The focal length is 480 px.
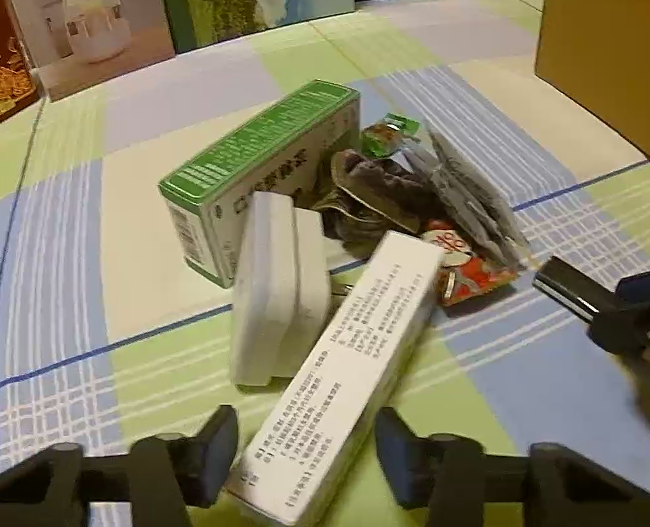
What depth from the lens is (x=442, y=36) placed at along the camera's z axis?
17.09 inches

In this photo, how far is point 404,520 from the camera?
156 millimetres

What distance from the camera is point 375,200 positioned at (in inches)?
8.73

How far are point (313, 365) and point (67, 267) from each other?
0.177 metres

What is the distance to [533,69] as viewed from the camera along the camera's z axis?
0.388m

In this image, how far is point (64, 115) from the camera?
37.9cm

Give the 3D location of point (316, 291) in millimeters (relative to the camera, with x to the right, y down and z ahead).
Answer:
(-3, 10, 168)

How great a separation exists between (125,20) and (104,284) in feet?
0.958

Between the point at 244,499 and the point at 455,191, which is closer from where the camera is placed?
the point at 244,499

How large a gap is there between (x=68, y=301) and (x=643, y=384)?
298mm

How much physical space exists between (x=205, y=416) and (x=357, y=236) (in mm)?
111

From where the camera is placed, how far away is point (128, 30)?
1.288ft

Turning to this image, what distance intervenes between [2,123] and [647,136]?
574mm

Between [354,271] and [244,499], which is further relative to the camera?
[354,271]

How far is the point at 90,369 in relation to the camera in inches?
8.11

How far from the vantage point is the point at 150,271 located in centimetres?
24.5

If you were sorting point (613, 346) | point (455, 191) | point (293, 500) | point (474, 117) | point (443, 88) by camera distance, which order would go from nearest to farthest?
point (293, 500)
point (613, 346)
point (455, 191)
point (474, 117)
point (443, 88)

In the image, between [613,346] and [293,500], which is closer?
[293,500]

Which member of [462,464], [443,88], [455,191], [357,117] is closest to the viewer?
[462,464]

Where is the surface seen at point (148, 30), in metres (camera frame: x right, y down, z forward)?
(-0.168, -0.229, 0.403)

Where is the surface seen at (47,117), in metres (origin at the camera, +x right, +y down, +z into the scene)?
(-0.258, -0.143, 0.380)

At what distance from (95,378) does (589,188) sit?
0.309 meters

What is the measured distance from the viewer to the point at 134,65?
419 mm
